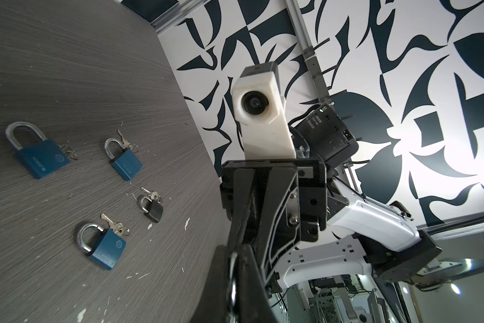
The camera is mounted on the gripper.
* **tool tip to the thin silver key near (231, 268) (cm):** 2
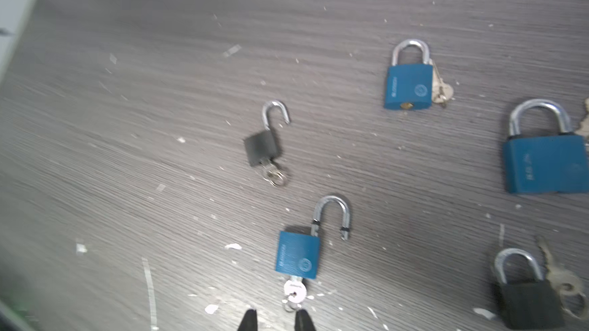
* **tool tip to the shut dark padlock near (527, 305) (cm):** 19
